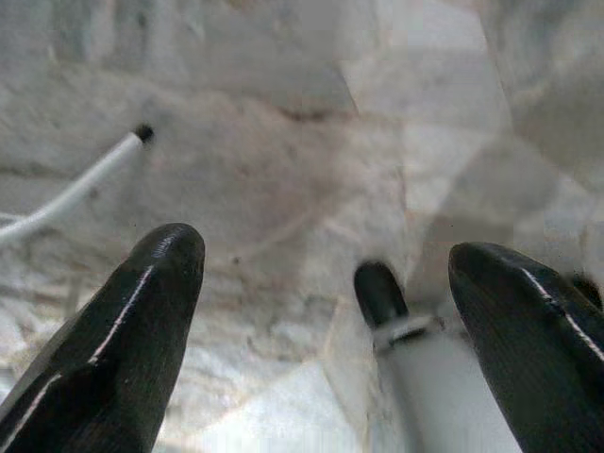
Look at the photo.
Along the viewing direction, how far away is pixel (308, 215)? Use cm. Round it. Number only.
66
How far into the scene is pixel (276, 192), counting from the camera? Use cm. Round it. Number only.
67
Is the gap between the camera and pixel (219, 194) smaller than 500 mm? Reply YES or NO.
NO
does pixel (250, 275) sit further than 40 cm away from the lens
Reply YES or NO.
YES
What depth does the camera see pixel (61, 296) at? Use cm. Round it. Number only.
70
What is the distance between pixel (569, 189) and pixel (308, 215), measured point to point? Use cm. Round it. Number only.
43
